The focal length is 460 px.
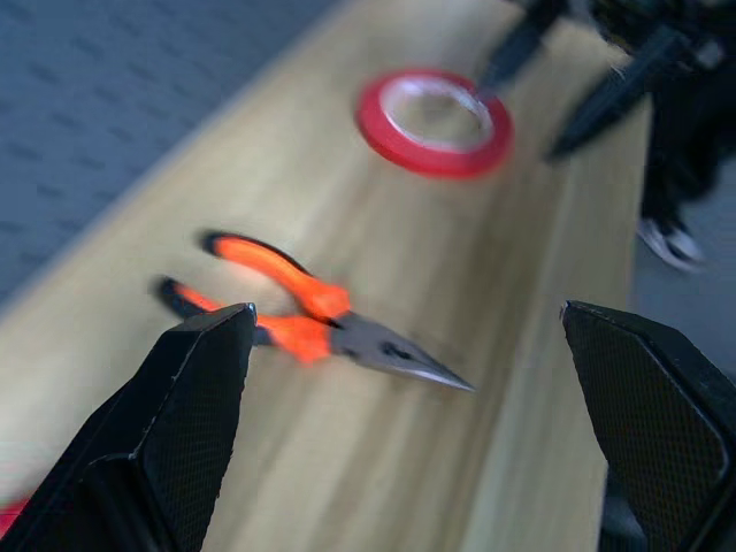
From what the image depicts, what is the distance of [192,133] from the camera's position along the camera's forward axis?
27.7cm

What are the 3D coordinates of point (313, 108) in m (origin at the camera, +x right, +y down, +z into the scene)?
(-0.037, -0.114, 0.304)

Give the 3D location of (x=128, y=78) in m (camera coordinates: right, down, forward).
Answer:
(-0.124, -0.104, 0.232)

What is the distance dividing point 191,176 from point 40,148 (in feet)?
0.24

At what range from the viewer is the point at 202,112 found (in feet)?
0.93

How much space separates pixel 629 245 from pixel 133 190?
0.967 feet

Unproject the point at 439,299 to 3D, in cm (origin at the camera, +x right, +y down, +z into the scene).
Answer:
(3.7, 1.1, 23.3)

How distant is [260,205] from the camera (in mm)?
252

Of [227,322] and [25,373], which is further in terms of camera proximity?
[25,373]

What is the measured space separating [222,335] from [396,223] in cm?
18.6

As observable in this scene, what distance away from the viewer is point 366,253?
9.53 inches

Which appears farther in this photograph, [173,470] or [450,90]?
[450,90]

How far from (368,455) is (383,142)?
190 millimetres

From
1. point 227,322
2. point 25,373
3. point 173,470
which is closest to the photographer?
point 173,470

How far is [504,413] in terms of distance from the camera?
205mm

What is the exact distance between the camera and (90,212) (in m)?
0.23

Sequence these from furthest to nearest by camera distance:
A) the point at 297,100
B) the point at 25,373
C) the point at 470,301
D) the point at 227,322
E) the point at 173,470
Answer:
the point at 297,100 > the point at 470,301 > the point at 25,373 > the point at 227,322 > the point at 173,470

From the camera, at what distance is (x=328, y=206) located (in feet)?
0.85

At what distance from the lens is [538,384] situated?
8.50 inches

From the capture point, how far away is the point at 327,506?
0.577 ft

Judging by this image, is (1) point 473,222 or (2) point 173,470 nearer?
(2) point 173,470

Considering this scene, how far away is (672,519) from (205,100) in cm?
30.0

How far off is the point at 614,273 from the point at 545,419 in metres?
0.11
